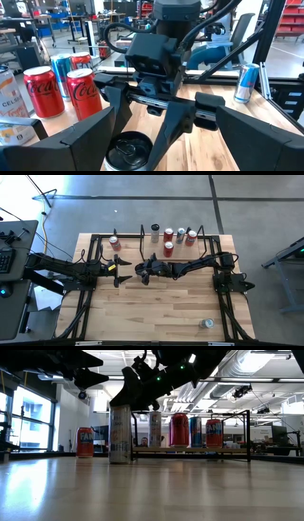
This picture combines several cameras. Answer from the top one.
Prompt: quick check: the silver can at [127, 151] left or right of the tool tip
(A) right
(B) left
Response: B

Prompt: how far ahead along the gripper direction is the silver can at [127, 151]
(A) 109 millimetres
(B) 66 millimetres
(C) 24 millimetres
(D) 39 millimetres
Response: D

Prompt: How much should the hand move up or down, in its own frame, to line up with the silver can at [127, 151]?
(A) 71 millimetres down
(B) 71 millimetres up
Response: A

